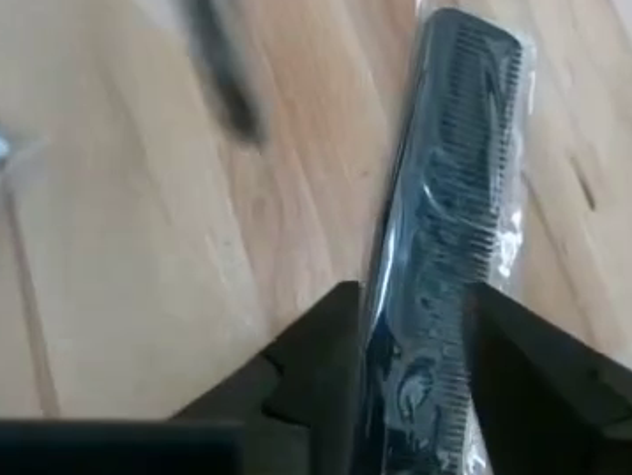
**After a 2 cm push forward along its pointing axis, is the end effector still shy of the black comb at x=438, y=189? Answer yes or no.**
Yes.

